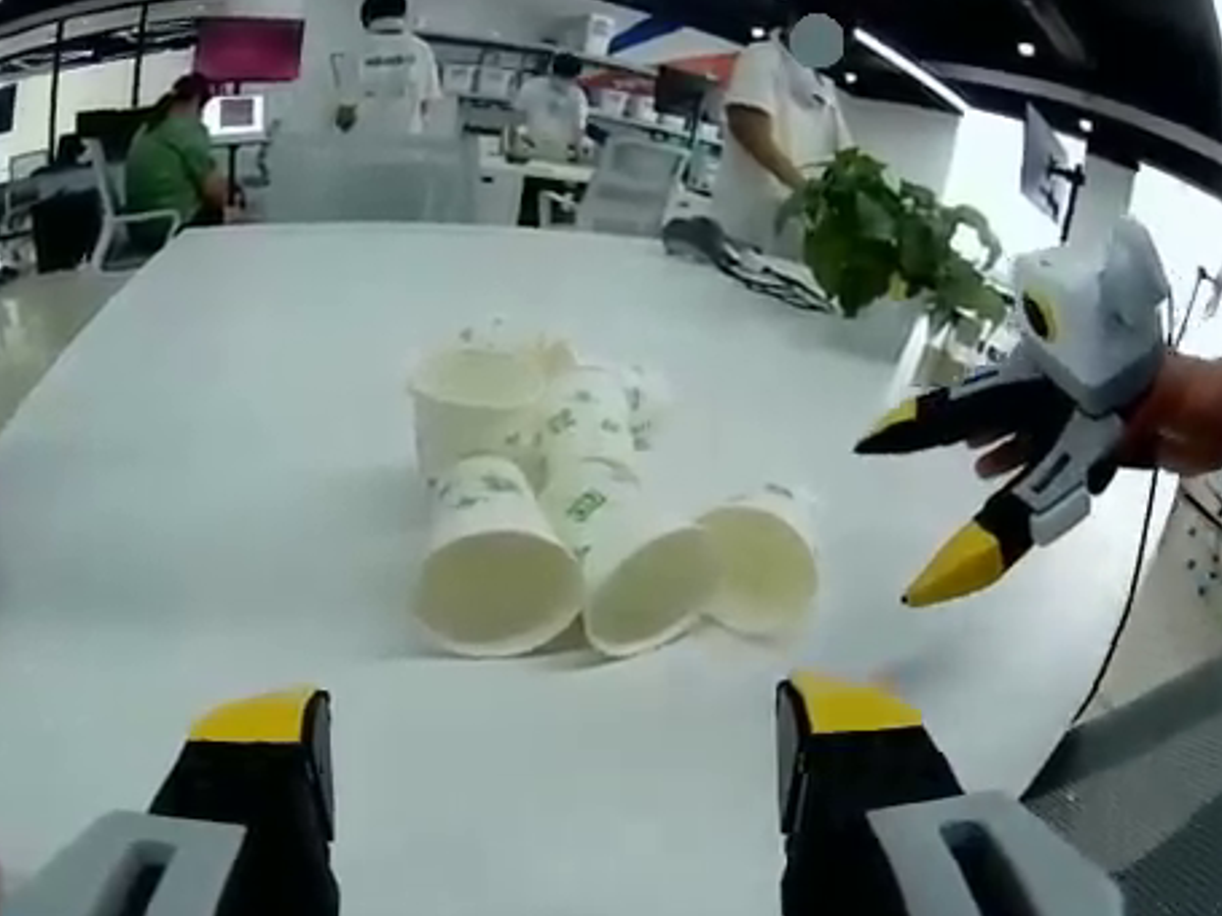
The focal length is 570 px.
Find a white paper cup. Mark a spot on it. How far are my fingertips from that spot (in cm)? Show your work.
Where the fingertips would meet: at (537, 650), depth ≈ 12.4 cm
White paper cup: at (500, 584), depth ≈ 23.1 cm
Ahead = object depth − fingertip depth = 23.1 − 12.4 = 10.7 cm
Right of the fingertips ≈ -1.7 cm
Down from the fingertips ≈ 1.4 cm
Total distance = √(ahead² + right² + down²) = √(10.7² + (-1.7)² + 1.4²) = 10.9 cm
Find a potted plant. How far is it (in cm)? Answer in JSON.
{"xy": [876, 229], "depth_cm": 67.0}
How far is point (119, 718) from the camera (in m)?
0.169
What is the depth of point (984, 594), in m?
0.319
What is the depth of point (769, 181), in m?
1.457
